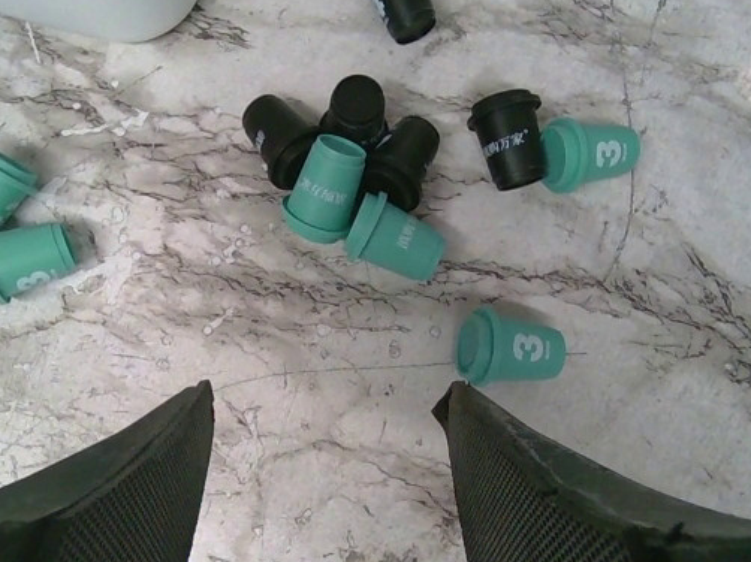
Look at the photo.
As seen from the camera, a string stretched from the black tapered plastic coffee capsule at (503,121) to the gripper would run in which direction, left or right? left
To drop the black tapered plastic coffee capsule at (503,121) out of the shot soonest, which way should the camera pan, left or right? left
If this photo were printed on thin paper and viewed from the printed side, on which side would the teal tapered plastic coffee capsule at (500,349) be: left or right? right
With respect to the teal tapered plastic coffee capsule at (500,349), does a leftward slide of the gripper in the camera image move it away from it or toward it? away from it
